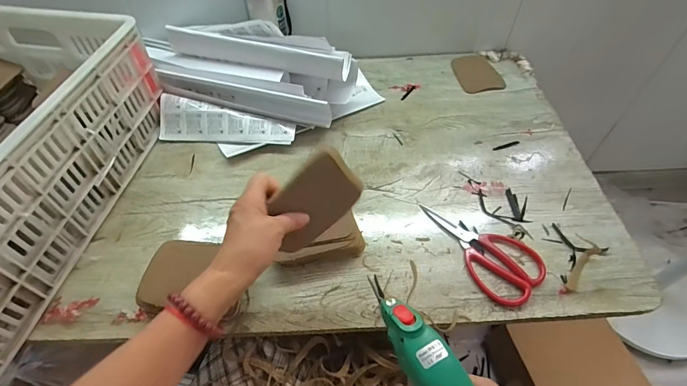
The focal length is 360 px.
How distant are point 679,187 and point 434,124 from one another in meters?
1.23

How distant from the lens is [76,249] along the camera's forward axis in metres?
0.52

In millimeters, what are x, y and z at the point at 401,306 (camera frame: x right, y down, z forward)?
(55, 108, 346)

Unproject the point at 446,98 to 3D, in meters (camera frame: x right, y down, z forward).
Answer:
(0.214, -0.197, 0.757)

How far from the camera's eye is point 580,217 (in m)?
0.57

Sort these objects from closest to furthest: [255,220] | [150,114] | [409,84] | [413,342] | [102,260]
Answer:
[413,342] < [255,220] < [102,260] < [150,114] < [409,84]

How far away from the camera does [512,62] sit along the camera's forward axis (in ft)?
2.73

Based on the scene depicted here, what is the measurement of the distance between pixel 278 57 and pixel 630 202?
3.807ft

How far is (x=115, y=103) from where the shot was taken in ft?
1.86

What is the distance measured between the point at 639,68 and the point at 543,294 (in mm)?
847

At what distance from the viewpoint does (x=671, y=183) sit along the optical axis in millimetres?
1328

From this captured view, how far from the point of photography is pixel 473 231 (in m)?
0.55

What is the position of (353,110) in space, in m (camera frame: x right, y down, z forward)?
(0.020, -0.166, 0.731)

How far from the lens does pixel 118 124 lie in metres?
0.58

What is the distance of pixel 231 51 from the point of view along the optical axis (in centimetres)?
67.6

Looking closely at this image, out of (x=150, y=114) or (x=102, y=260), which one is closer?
(x=102, y=260)

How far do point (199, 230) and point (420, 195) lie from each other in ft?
1.16

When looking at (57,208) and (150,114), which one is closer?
(57,208)

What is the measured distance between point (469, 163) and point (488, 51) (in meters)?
0.37

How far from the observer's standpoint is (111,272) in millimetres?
521

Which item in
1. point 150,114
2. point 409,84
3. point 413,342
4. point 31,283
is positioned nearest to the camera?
point 413,342

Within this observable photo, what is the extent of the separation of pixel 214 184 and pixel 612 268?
61.5 centimetres

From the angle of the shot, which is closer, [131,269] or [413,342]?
[413,342]
